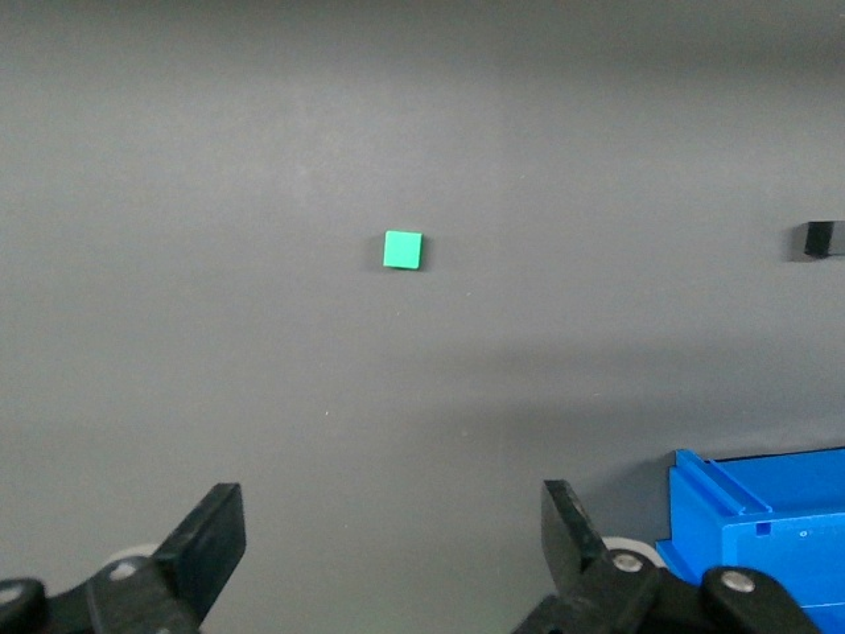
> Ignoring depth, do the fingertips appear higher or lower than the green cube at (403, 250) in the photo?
Lower
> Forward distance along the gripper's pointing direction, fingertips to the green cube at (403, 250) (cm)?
About 37.0 cm
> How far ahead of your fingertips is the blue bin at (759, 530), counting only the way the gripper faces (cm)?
About 27.5 cm
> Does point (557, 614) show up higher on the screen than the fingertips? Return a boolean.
False
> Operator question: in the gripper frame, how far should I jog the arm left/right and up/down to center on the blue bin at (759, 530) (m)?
Right 0.306 m, down 0.147 m
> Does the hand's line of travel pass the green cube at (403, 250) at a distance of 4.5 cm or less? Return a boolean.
False
